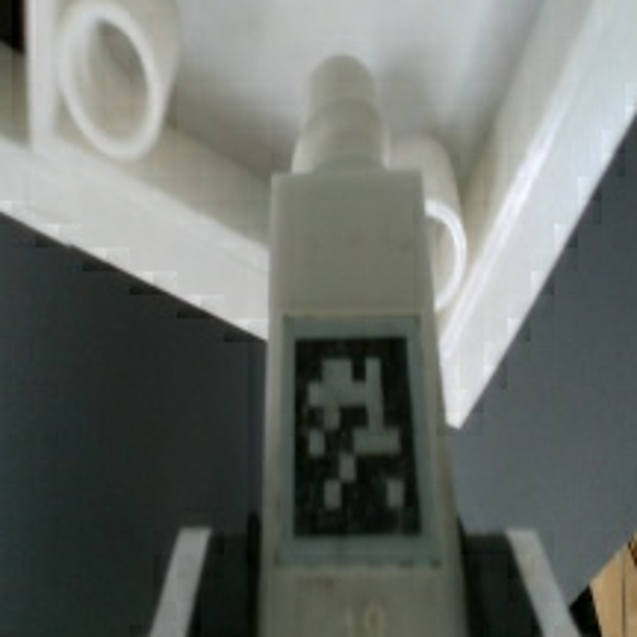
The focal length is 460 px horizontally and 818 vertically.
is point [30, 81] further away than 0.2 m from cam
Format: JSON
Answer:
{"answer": false}
